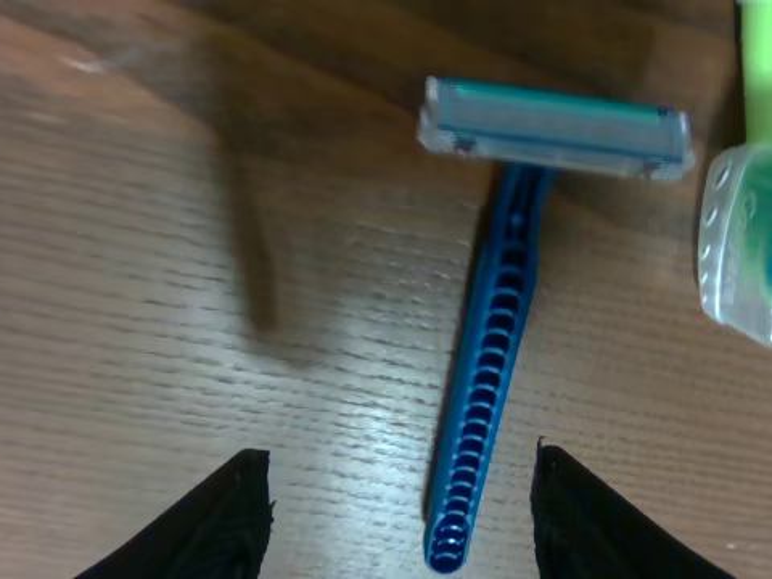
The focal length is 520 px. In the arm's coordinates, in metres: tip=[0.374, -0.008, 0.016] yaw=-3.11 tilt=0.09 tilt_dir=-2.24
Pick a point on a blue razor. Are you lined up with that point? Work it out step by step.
Blue razor: pixel (544, 131)
Going straight down, the gripper lands at: (380, 394)
Gap right in the image: about 0.025 m
Gap up in the image: about 0.060 m
Image right, in the arm's axes = (cos(yaw), sin(yaw)) = (cos(-3.11), sin(-3.11)) = (-1.000, -0.032)
Image up, in the arm's axes = (-sin(yaw), cos(yaw)) = (0.032, -1.000)
Move = gap right * image right + gap up * image up = 0.025 * (-1.000, -0.032) + 0.060 * (0.032, -1.000) = (-0.023, -0.061) m
Target = tip + move = (0.374, -0.008) + (-0.023, -0.061) = (0.351, -0.069) m
Distance to move = sqrt((-0.023)^2 + (-0.061)^2) = 0.065 m
Lined up (within 0.02 m)? 0.065 >= 0.02, so no
